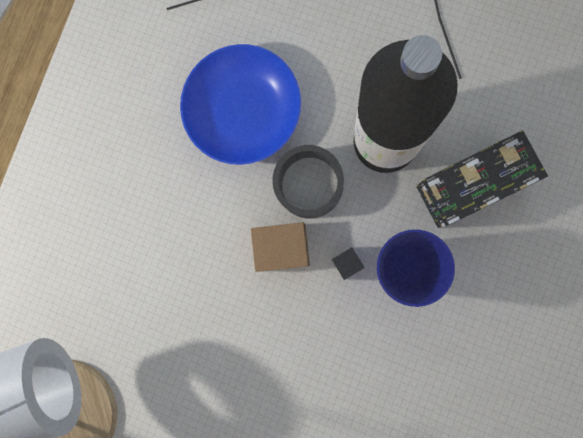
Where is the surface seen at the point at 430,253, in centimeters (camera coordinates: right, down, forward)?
(17.5, 4.3, 66.4)

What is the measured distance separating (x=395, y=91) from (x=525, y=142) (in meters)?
0.26

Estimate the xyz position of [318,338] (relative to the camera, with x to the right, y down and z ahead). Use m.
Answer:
(0.036, 0.160, 0.710)

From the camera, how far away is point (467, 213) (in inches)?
24.87

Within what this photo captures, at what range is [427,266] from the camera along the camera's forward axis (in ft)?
2.27

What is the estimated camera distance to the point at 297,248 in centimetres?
67.8

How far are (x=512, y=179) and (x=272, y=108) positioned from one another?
1.063 feet

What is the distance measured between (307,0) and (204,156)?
26.2cm

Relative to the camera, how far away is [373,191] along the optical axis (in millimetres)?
717

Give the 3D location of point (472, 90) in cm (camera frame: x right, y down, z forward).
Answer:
(24.4, -17.3, 71.5)

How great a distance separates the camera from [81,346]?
73.8 centimetres

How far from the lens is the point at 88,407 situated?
717 millimetres

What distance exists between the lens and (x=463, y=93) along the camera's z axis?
2.349ft

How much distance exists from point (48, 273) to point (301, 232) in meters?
0.37

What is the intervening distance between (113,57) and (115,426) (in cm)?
51.6

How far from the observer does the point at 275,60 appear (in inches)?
28.06

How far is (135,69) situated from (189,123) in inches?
4.92

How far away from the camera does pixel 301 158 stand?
2.368 ft
